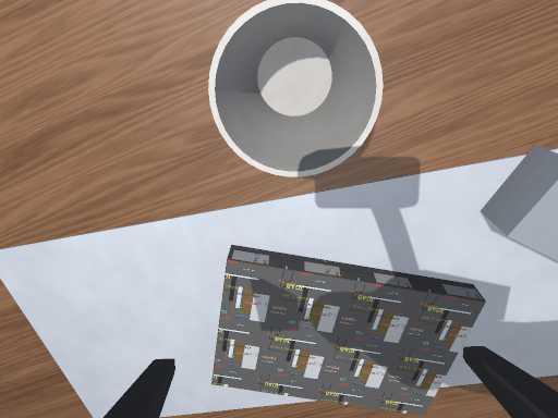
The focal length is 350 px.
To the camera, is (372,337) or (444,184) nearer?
(444,184)

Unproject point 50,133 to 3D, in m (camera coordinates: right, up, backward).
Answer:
(-0.173, 0.058, -0.268)

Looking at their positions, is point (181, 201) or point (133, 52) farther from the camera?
point (181, 201)

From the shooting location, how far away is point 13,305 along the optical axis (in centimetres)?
34.3

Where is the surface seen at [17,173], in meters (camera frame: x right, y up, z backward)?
(-0.210, 0.028, -0.283)

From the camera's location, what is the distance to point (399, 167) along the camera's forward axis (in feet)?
0.880

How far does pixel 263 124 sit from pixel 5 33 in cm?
18.9

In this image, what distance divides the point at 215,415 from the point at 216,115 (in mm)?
368

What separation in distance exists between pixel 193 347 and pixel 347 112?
280 millimetres

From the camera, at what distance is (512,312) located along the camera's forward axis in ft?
1.056

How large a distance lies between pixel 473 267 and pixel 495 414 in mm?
204

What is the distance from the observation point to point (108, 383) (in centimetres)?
38.5

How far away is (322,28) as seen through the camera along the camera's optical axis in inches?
7.31

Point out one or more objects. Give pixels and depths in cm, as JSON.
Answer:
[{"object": "box", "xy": [339, 330], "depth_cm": 30.7}, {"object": "cup", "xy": [295, 86], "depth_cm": 24.2}]

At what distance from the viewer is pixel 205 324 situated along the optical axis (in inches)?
13.49

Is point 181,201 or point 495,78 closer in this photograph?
point 495,78

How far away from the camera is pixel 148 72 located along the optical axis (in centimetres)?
24.6

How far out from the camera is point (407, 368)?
0.324m
